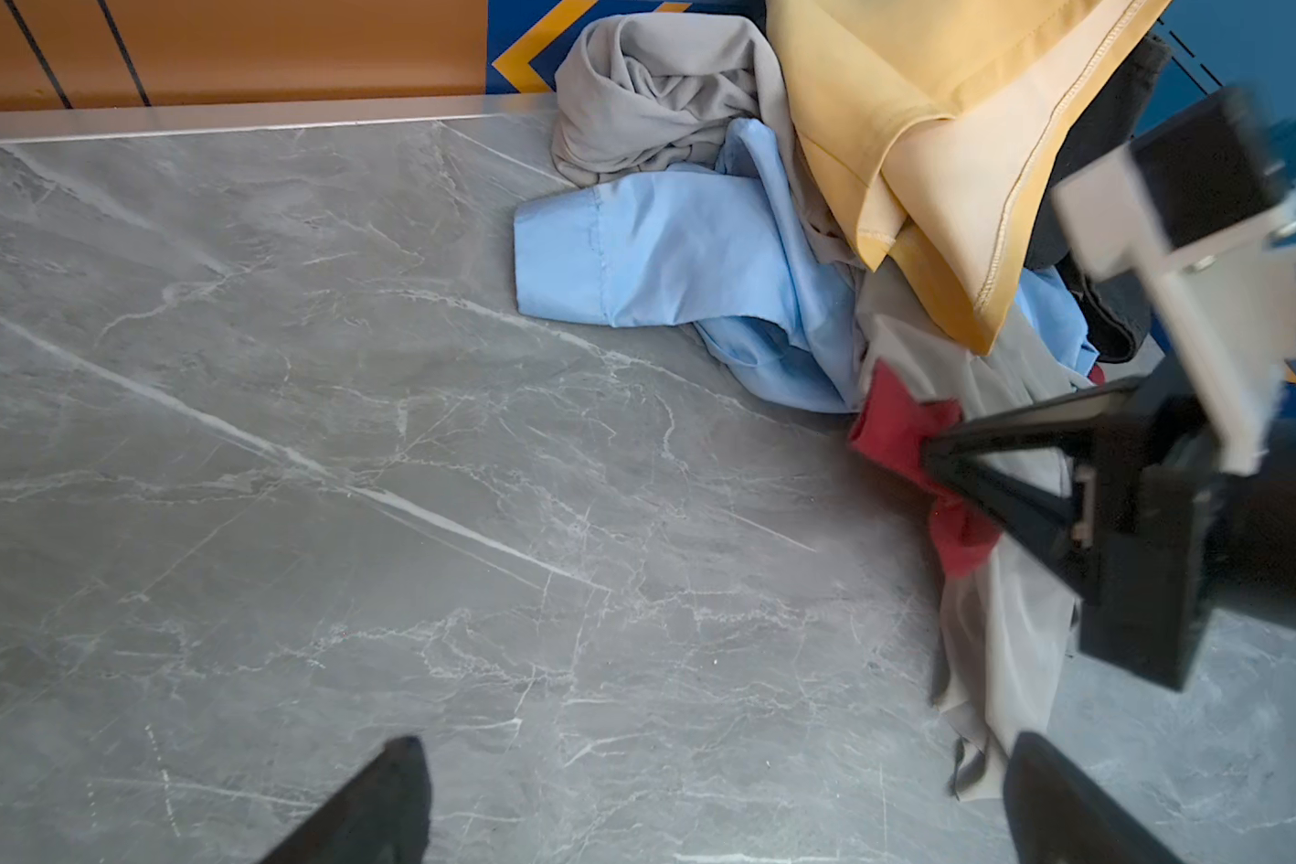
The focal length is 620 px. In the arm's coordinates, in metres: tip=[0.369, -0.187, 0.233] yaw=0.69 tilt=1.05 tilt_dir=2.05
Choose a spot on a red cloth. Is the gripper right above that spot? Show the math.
Red cloth: at (898, 420)
Going straight down, the gripper lands at: (546, 806)
Error right in the image ≈ 0.152 m
Error up in the image ≈ 0.167 m
Image right, in the arm's axes = (cos(yaw), sin(yaw)) = (cos(0.69), sin(0.69)) = (0.771, 0.637)
Image up, in the arm's axes = (-sin(yaw), cos(yaw)) = (-0.637, 0.771)
Move = error right * image right + error up * image up = 0.152 * (0.771, 0.637) + 0.167 * (-0.637, 0.771) = (0.011, 0.226) m
New position = tip + move = (0.369, -0.187) + (0.011, 0.226) = (0.380, 0.039) m
Length of the move = sqrt(0.011^2 + 0.226^2) = 0.226 m
Lined up (within 0.02 m)? 0.226 >= 0.02, so no
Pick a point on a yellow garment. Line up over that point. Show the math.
Yellow garment: at (965, 5)
Going straight down, the gripper lands at: (546, 806)
Error right in the image ≈ 0.168 m
Error up in the image ≈ 0.383 m
Image right, in the arm's axes = (cos(yaw), sin(yaw)) = (cos(0.69), sin(0.69)) = (0.771, 0.637)
Image up, in the arm's axes = (-sin(yaw), cos(yaw)) = (-0.637, 0.771)
Move = error right * image right + error up * image up = 0.168 * (0.771, 0.637) + 0.383 * (-0.637, 0.771) = (-0.114, 0.402) m
New position = tip + move = (0.369, -0.187) + (-0.114, 0.402) = (0.255, 0.215) m
Length of the move = sqrt((-0.114)^2 + 0.402^2) = 0.418 m
Lined up to begin with (within 0.02 m)? 0.418 >= 0.02, so no
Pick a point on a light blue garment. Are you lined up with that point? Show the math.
Light blue garment: at (679, 244)
Going straight down, the gripper lands at: (546, 806)
Error right in the image ≈ 0.036 m
Error up in the image ≈ 0.288 m
Image right, in the arm's axes = (cos(yaw), sin(yaw)) = (cos(0.69), sin(0.69)) = (0.771, 0.637)
Image up, in the arm's axes = (-sin(yaw), cos(yaw)) = (-0.637, 0.771)
Move = error right * image right + error up * image up = 0.036 * (0.771, 0.637) + 0.288 * (-0.637, 0.771) = (-0.156, 0.245) m
New position = tip + move = (0.369, -0.187) + (-0.156, 0.245) = (0.213, 0.058) m
Length of the move = sqrt((-0.156)^2 + 0.245^2) = 0.290 m
Lined up (within 0.02 m)? 0.290 >= 0.02, so no
